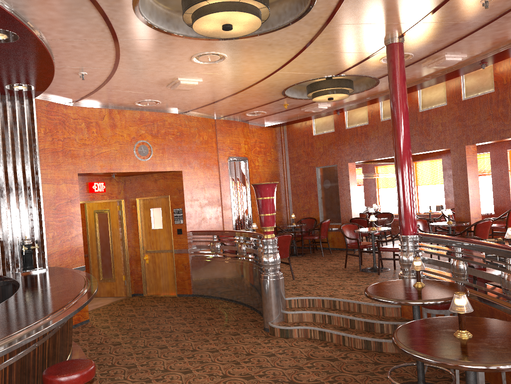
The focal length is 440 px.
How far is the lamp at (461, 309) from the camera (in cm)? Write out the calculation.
Endpoints: (457, 291), (466, 339)
Real span ≈ 28.3 cm
Apparent span = √((466 - 457)² + (339 - 291)²) = 49 px
Depth = focal length × real span / apparent span = 440 × 28.3 / 49 = 254.1 cm
